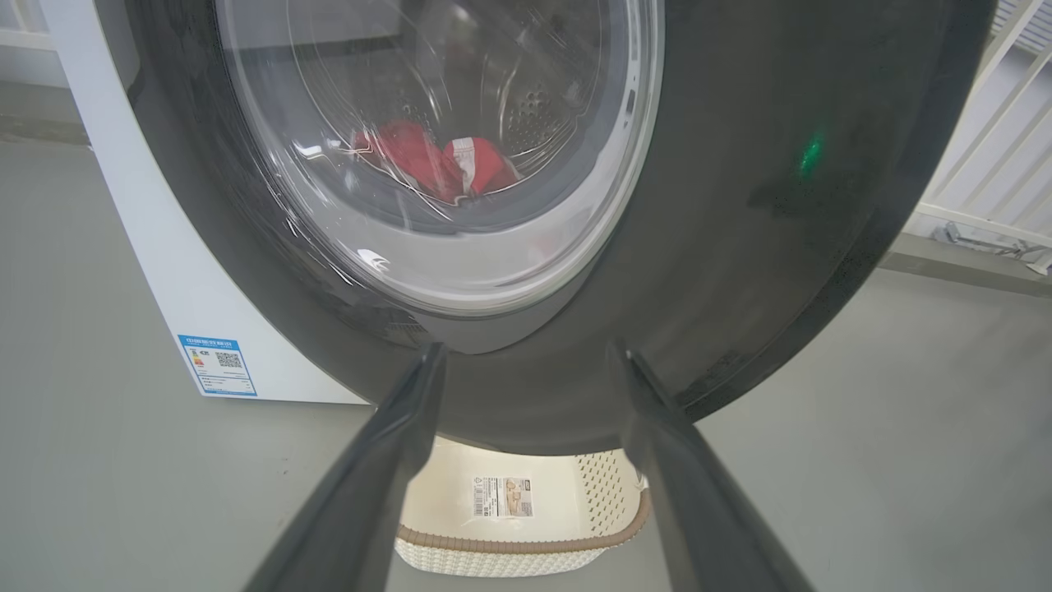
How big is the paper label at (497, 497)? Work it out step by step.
Physical span ≈ 8.1 cm
Edges: (472, 497), (531, 497)
Span in pixels = 531 − 472 = 59 px
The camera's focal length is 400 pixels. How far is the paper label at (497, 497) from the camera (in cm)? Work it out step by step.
Distance from the camera = focal length × physical span ÷ span in pixels = 400 × 8.1 ÷ 59 = 54.9 cm
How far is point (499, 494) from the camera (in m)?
0.558
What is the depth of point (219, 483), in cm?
49.3
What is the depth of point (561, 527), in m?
0.537
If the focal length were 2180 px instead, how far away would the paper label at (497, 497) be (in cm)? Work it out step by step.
Distance from the camera = focal length × physical span ÷ span in pixels = 2180 × 8.1 ÷ 59 = 299.3 cm
